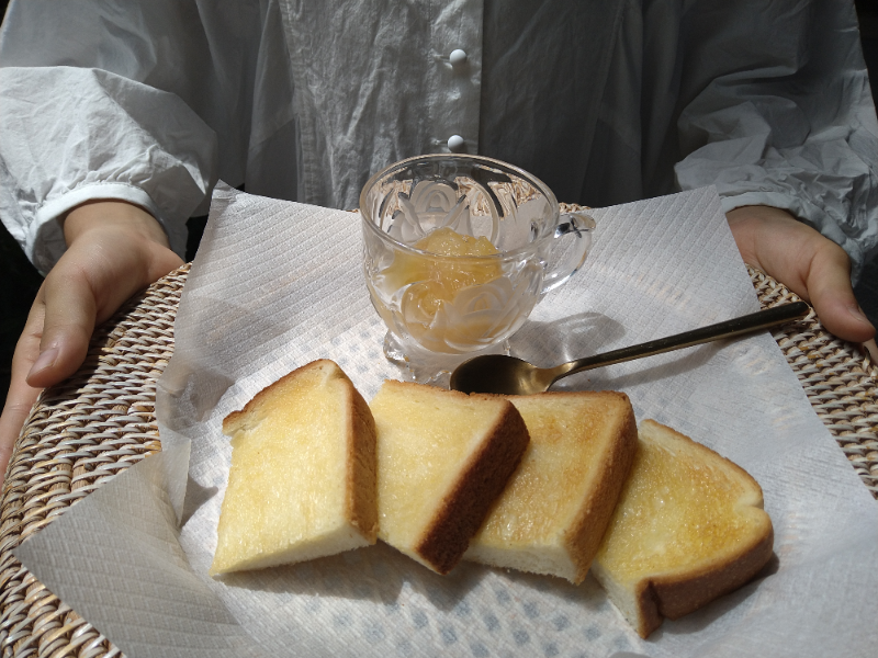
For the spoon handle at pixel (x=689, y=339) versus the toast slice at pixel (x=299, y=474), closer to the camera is the toast slice.
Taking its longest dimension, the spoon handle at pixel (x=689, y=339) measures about 11.9 centimeters.
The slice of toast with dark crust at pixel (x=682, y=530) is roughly 5.6 centimeters across.
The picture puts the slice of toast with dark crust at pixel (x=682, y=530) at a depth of 29.9 centimeters.
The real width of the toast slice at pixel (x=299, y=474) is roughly 6.2 centimeters.
